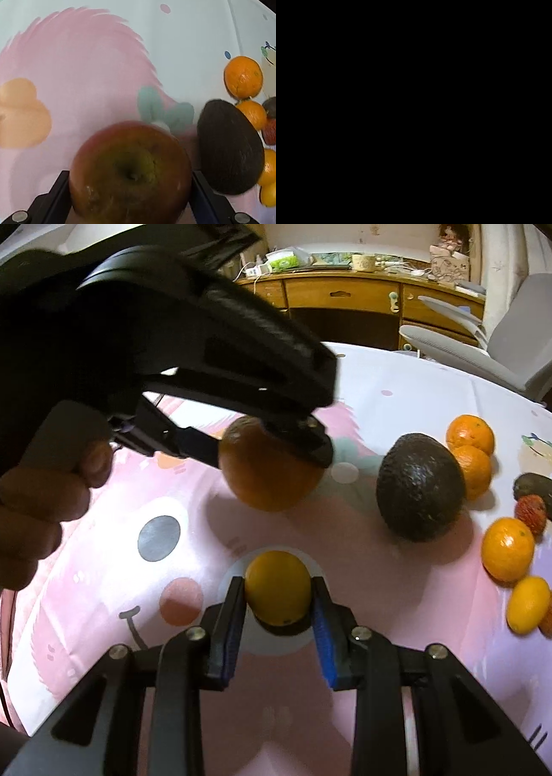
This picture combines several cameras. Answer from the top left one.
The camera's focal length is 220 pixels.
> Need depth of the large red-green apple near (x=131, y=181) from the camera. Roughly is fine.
8 cm
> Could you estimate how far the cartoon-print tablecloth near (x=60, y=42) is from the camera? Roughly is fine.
15 cm
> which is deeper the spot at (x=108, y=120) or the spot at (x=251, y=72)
the spot at (x=251, y=72)
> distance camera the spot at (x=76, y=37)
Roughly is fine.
16 cm
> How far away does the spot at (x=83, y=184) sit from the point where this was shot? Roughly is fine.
9 cm
